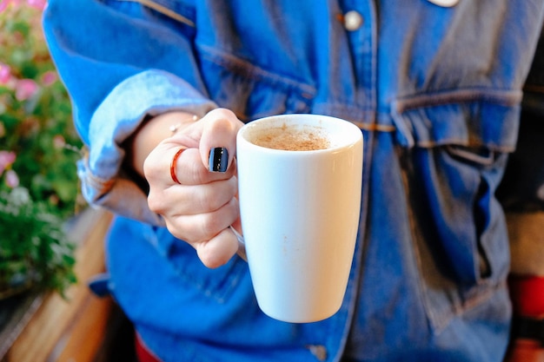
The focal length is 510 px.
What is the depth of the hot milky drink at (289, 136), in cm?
45.1
